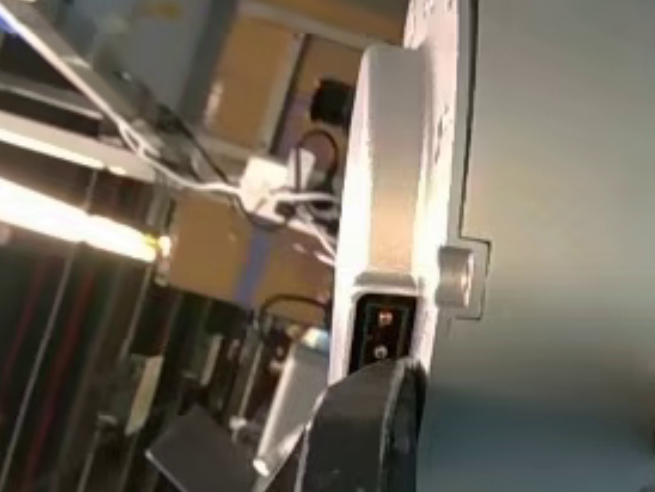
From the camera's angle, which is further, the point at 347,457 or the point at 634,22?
the point at 634,22

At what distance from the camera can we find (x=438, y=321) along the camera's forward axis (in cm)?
9.2

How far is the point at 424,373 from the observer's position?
0.095 meters

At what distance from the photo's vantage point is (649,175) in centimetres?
9.3

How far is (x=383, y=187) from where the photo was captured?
0.359 feet

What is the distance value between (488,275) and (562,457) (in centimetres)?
2.2

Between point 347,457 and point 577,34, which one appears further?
point 577,34

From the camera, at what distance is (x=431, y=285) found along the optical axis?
0.095 metres

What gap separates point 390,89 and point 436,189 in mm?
22

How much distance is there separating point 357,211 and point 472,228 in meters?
0.031

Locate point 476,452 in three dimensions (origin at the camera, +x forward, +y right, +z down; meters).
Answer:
(0.097, 0.016, 0.022)

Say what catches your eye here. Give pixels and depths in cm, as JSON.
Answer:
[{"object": "housing", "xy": [548, 278], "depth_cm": 9.2}]

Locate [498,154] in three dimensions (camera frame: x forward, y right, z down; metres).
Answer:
(0.094, 0.017, -0.009)

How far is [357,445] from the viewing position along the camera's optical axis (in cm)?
7.9

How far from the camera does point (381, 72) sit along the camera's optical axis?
117 mm

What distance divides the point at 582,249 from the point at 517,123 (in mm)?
14

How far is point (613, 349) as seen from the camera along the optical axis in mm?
92
